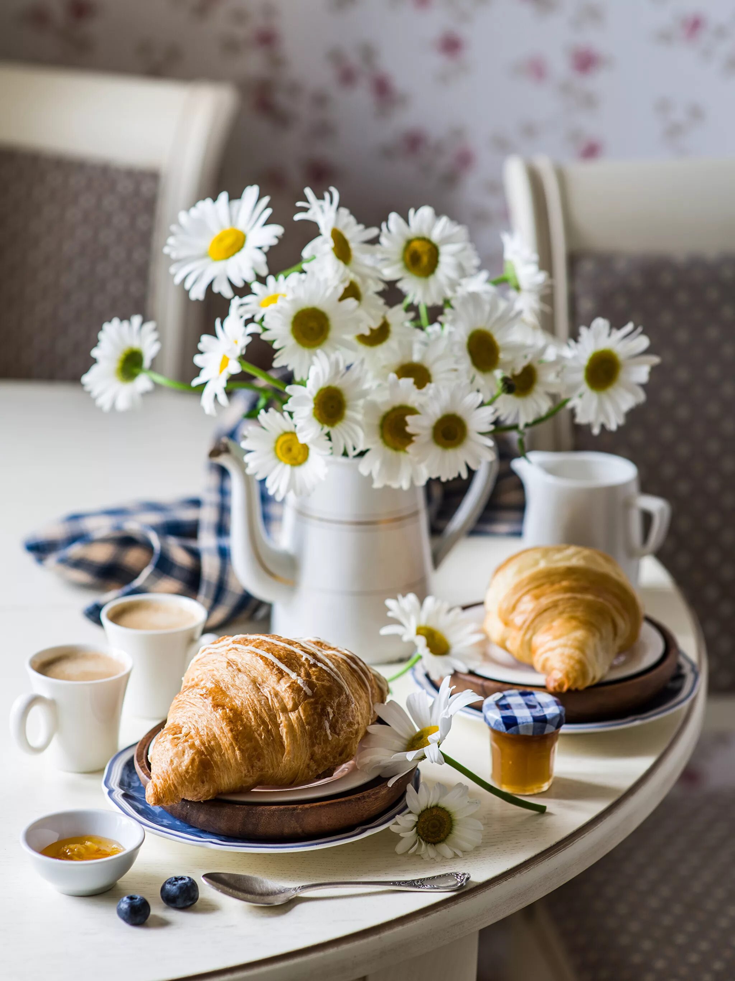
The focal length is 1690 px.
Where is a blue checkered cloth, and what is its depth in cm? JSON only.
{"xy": [204, 538], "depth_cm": 128.4}
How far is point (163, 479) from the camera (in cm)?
156.7
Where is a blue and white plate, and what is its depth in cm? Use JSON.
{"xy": [176, 830], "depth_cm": 90.1}
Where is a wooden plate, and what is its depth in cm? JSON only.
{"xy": [279, 812], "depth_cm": 89.6}
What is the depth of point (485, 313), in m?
1.04
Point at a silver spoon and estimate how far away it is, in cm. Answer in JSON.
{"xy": [284, 894], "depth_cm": 88.0}
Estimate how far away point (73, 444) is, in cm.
166.0
